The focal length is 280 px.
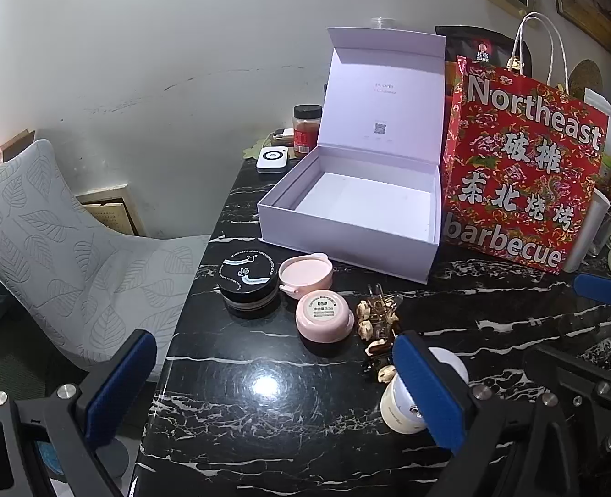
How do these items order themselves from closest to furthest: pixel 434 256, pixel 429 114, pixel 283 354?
1. pixel 283 354
2. pixel 434 256
3. pixel 429 114

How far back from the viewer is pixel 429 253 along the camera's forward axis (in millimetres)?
286

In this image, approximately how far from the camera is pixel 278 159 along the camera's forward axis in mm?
545

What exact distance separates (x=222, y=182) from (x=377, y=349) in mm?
677

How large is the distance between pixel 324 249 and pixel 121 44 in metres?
0.755

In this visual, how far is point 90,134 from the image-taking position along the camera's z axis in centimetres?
64.0

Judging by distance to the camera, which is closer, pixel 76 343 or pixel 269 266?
pixel 269 266

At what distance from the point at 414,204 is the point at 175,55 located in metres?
0.653

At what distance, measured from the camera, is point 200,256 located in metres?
0.787

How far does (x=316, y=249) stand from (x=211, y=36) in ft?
1.910

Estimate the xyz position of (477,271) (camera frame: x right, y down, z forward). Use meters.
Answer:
(0.229, 0.031, 0.322)

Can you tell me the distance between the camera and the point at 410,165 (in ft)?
1.465

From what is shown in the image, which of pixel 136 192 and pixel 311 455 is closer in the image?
pixel 311 455

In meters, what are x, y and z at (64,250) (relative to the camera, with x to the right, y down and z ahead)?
(-0.648, 0.006, 0.558)

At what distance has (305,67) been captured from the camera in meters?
0.570

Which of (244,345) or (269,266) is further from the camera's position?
(269,266)

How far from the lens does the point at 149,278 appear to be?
27.81 inches

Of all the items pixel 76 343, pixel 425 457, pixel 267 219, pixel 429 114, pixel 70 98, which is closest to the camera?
pixel 425 457

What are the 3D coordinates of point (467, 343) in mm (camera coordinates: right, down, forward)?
(172, 97, 249)

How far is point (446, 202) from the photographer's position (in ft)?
1.101

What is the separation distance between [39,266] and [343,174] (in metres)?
0.752

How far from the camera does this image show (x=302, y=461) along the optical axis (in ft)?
0.578

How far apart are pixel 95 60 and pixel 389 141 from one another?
80.9 centimetres
